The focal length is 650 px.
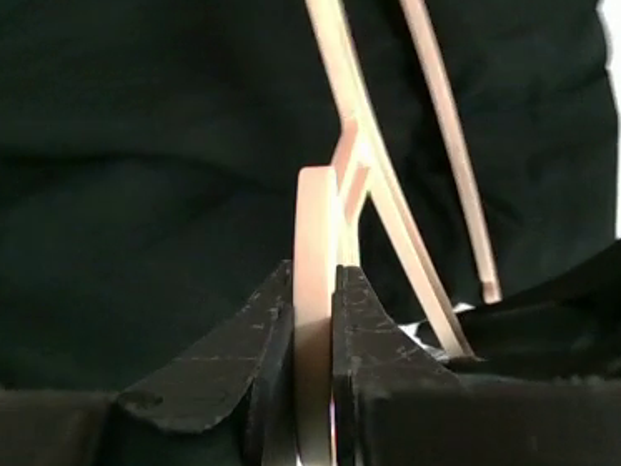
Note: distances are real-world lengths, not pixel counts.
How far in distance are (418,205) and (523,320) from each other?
9.6cm

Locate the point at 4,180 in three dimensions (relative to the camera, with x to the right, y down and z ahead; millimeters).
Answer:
(-114, -20, 246)

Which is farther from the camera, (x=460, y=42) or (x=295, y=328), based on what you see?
(x=460, y=42)

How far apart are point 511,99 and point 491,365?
0.158 metres

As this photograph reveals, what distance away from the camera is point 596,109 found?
371 millimetres

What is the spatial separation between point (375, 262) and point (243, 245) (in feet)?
0.218

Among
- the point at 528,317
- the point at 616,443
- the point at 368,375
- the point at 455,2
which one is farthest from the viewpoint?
the point at 455,2

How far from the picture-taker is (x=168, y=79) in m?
0.259

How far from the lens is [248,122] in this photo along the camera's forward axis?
0.902ft

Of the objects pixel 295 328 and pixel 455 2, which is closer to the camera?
pixel 295 328

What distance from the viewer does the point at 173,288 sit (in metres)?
0.289

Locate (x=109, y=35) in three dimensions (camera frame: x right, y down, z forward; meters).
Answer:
(-0.077, -0.075, 0.248)

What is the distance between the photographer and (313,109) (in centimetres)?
28.6

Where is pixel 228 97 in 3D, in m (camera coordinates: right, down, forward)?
(-0.034, -0.056, 0.270)

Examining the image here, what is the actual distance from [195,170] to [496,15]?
17.2 centimetres

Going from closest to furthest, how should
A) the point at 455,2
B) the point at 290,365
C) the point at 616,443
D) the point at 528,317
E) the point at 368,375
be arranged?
the point at 616,443 → the point at 368,375 → the point at 290,365 → the point at 528,317 → the point at 455,2

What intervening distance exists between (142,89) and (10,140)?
0.051 meters

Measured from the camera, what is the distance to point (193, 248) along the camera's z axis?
288mm

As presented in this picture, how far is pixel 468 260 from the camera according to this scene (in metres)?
0.349

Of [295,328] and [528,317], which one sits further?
[528,317]

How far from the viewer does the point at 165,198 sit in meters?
0.275

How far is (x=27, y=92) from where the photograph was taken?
0.239 metres

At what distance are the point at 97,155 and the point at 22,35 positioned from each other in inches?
1.99
